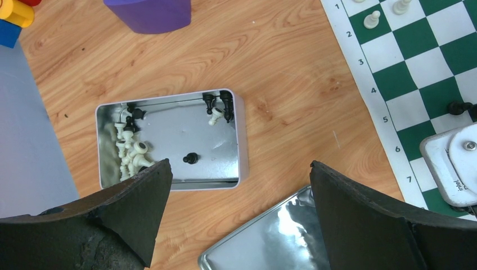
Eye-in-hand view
Measured from the fingertips, the board at 411,56 is 257mm away.
The approach-axis offset between the TCP and the white pawn at 372,19 is 199mm.
The side offset from the fingertips to the white pawn at 372,19 works out to 149mm right.
